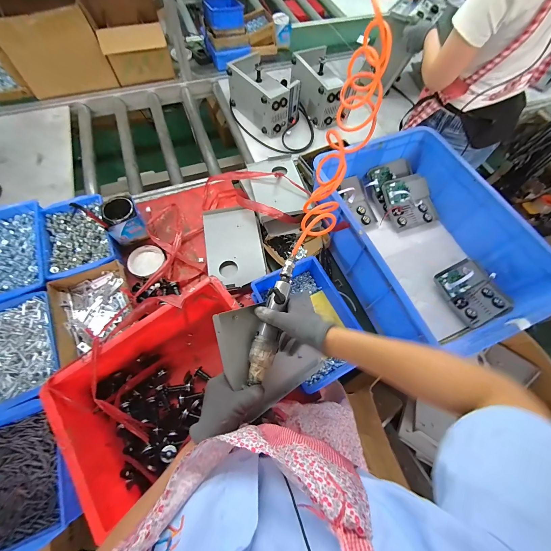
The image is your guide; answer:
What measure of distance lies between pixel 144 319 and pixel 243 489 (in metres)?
0.431

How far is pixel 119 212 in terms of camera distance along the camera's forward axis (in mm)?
725

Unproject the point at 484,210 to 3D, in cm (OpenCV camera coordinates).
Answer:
(59.5, -18.4, 72.2)

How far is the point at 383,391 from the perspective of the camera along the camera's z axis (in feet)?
3.443

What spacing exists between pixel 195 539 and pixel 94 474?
448mm

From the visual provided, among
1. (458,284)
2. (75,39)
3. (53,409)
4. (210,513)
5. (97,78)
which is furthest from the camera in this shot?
(97,78)

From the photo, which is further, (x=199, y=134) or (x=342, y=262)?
(x=199, y=134)

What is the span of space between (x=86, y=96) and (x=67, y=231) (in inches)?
31.69

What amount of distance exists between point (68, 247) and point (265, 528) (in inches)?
33.17

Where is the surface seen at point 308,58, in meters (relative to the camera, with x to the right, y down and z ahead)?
(0.136, -0.890, 1.041)

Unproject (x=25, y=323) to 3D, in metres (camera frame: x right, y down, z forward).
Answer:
(-0.611, 0.117, 0.621)

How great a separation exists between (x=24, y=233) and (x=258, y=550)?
38.00 inches

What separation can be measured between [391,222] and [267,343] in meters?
0.640

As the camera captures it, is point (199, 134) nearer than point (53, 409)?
No

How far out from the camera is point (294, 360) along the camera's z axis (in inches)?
21.06

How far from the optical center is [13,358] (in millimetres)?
592

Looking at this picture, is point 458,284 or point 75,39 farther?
point 75,39

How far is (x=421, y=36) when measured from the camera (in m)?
0.848

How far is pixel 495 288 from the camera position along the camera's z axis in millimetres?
729

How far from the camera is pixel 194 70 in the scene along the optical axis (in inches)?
48.19

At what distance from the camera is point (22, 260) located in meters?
0.672

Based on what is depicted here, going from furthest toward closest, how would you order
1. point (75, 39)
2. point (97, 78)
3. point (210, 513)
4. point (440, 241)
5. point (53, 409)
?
1. point (97, 78)
2. point (75, 39)
3. point (440, 241)
4. point (53, 409)
5. point (210, 513)

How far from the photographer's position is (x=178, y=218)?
0.841 meters
